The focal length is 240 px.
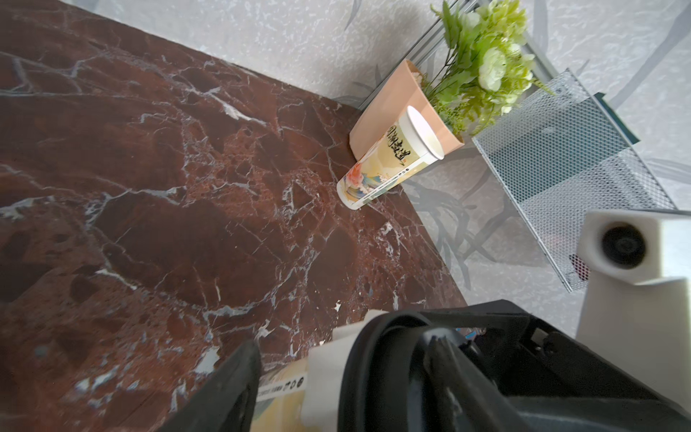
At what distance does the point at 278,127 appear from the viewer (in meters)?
0.406

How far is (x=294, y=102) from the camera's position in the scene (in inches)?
18.90

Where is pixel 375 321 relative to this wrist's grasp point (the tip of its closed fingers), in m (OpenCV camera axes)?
(0.013, -0.007, 0.010)

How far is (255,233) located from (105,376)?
15.7 cm

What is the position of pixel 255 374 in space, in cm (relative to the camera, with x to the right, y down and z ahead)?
(-3.3, 5.6, 9.1)

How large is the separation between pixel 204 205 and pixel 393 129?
0.268 metres

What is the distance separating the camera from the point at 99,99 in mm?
231

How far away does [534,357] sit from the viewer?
6.00 inches

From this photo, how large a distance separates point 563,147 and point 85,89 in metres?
0.706

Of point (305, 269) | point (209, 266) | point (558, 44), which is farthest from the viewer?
point (558, 44)

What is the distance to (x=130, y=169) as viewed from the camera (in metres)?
0.223

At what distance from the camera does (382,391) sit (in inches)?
3.20

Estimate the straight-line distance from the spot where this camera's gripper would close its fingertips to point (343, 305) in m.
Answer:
0.239

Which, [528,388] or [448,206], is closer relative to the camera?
[528,388]

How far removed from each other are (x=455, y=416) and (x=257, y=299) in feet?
0.701

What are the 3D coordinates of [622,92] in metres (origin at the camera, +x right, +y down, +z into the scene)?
(0.537, -0.221, 0.466)

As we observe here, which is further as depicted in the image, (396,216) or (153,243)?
(396,216)

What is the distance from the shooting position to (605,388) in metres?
0.116

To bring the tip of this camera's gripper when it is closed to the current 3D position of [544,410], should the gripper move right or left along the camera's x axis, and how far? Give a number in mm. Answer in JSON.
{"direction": "right", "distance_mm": 71}

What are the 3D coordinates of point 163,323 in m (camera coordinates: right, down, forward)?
(-0.141, 0.079, 0.190)

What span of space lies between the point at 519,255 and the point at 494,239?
2.48 inches

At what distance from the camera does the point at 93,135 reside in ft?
0.704

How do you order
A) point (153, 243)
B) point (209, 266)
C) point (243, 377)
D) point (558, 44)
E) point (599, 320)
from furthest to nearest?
point (558, 44) > point (209, 266) > point (153, 243) > point (599, 320) > point (243, 377)

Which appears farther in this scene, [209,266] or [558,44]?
[558,44]

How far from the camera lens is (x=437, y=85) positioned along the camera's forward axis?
46.1 centimetres

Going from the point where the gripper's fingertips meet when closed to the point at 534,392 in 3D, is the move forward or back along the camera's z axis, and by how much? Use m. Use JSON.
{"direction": "forward", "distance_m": 0.052}

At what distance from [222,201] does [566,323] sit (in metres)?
0.760
